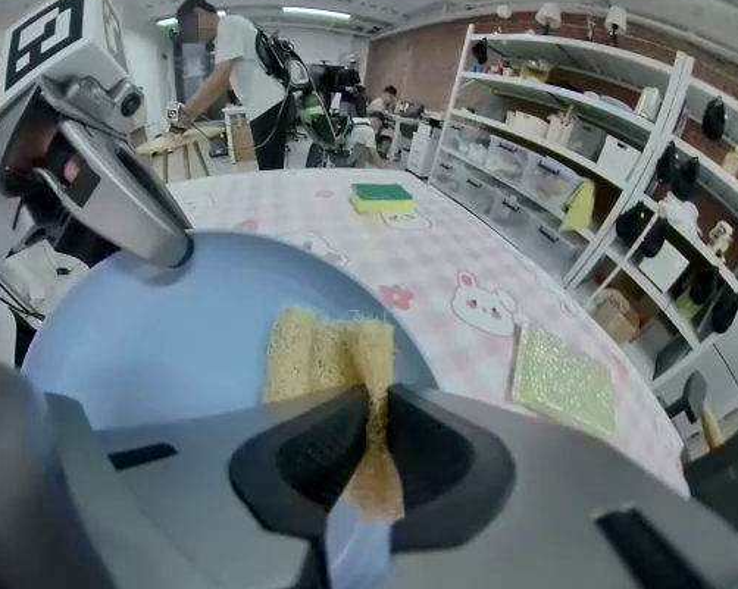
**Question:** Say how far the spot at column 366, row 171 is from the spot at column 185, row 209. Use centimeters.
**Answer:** 36.9

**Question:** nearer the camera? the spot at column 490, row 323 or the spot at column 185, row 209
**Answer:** spot at column 490, row 323

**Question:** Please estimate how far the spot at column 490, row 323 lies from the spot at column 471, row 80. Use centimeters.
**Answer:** 273.9

